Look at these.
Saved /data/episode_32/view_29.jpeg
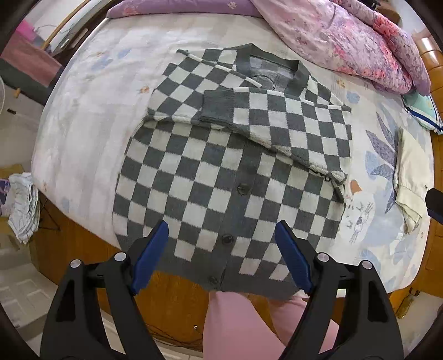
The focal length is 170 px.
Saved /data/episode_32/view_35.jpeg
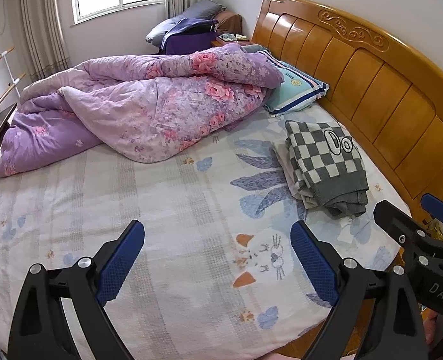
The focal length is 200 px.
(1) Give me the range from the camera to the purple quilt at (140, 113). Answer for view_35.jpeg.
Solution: 69.5cm
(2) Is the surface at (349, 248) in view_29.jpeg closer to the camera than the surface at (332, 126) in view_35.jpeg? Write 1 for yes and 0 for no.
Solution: 1
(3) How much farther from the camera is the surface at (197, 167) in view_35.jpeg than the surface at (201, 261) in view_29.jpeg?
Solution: 33.9cm
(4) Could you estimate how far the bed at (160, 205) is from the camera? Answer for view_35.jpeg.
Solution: 59.5cm
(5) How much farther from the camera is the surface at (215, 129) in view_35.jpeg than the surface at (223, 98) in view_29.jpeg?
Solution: 37.8cm
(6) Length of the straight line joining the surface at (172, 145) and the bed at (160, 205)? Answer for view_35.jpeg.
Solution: 22.7cm
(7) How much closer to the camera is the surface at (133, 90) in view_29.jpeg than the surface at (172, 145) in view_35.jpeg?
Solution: 28.3cm
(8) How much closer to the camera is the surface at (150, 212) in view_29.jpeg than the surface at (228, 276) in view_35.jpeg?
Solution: 12.0cm
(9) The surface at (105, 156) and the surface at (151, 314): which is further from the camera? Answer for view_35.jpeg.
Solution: the surface at (105, 156)
